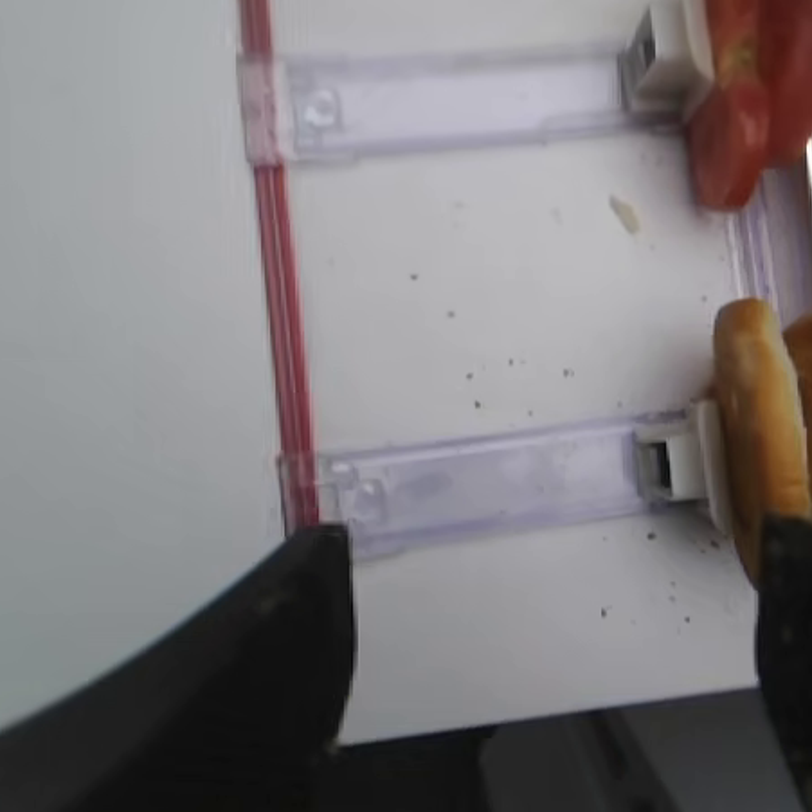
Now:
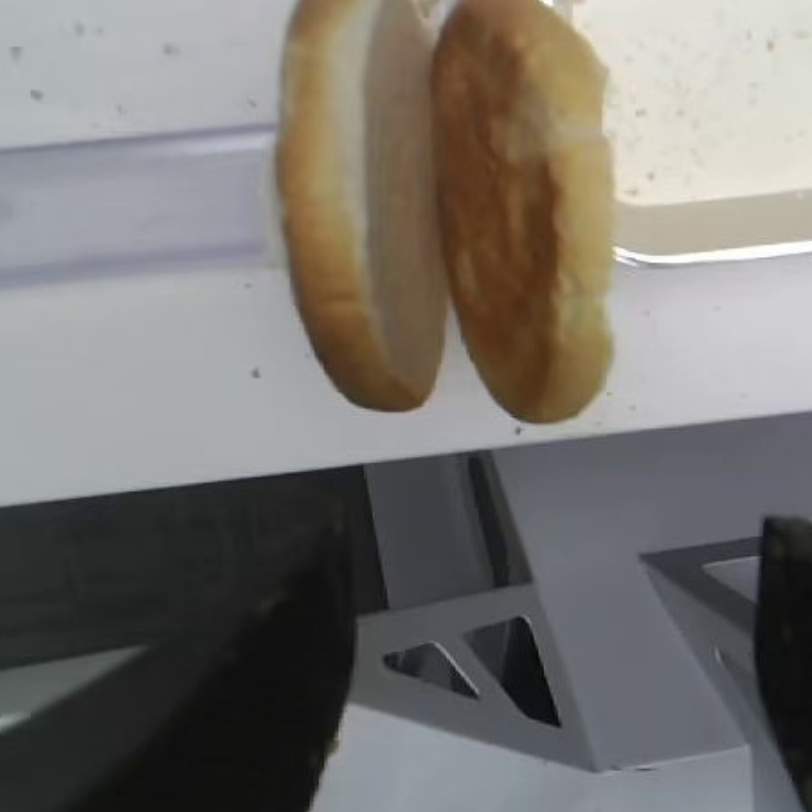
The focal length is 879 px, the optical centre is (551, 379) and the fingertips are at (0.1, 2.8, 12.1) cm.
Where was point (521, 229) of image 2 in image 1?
out of view
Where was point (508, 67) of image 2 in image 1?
out of view
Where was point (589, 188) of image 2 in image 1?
out of view
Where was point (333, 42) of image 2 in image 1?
[765, 332]
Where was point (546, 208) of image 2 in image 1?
out of view
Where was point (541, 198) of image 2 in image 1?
out of view
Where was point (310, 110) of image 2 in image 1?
[766, 366]
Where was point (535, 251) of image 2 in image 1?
out of view
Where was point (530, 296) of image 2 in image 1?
out of view
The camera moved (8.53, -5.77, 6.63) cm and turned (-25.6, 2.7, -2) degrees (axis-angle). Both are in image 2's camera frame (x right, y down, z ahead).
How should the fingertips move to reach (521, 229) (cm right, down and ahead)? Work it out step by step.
Match in image 1: out of view, so can't triangulate
Depth: about 16.4 cm
Right of the camera = (x - centre x) * depth / focal length = (521 - 551) * 16.4 / 879 = -0.6 cm
Down from the camera = (y - centre y) * depth / focal length = (229 - 379) * 16.4 / 879 = -2.8 cm
Offset = (right, down, depth) - fingertips = (-0.6, -2.8, 16.4) - (0.1, 2.8, 12.1) = (-0.7, -5.6, 4.3) cm
Is that point where the fingertips would close? no
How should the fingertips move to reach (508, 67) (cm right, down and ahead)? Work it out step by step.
Match in image 1: out of view, so can't triangulate
Depth: about 15.4 cm
Right of the camera = (x - centre x) * depth / focal length = (508 - 551) * 15.4 / 879 = -0.8 cm
Down from the camera = (y - centre y) * depth / focal length = (67 - 379) * 15.4 / 879 = -5.5 cm
Offset = (right, down, depth) - fingertips = (-0.8, -5.5, 15.4) - (0.1, 2.8, 12.1) = (-0.9, -8.3, 3.3) cm
Is that point where the fingertips would close? no
